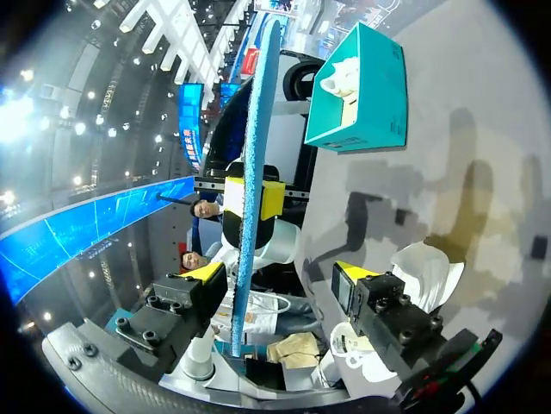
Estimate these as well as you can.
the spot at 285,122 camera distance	8.3 feet
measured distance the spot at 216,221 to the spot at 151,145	14.9 feet
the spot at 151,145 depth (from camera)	16.0 feet
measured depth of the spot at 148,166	16.5 feet
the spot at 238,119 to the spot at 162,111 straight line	14.7 feet
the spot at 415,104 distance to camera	0.9 feet
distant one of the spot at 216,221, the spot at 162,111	the spot at 162,111
